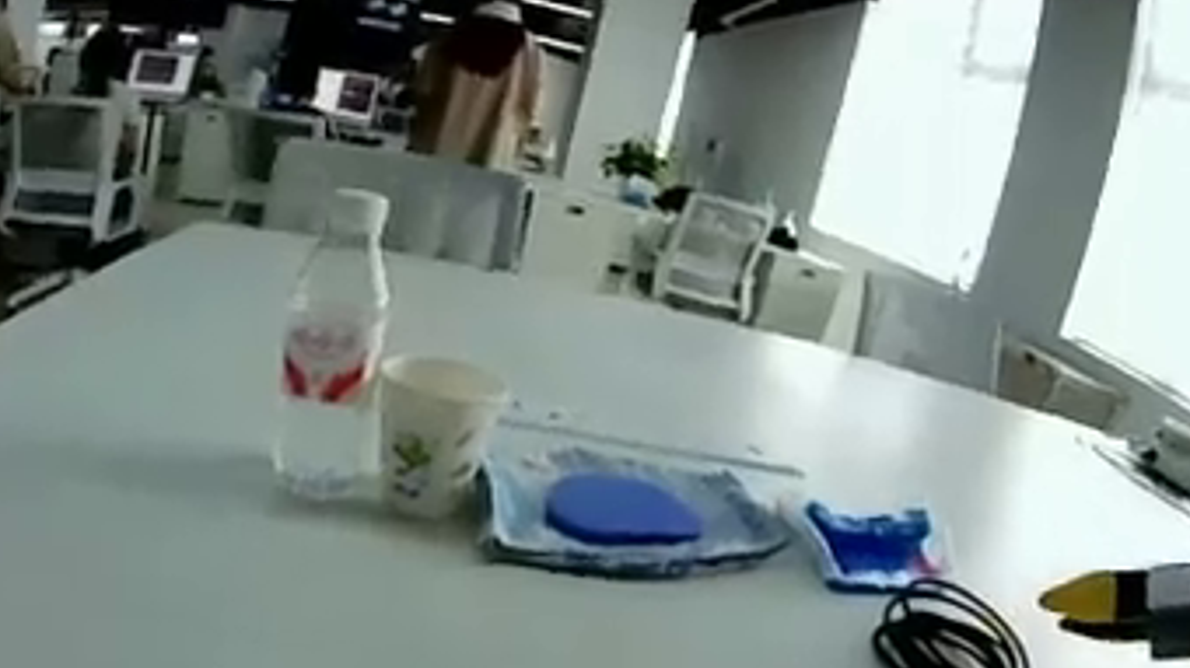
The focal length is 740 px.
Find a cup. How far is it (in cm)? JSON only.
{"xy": [442, 407], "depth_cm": 39.9}
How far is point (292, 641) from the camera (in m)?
0.310
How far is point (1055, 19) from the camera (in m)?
2.267
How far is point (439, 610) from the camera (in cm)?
35.7
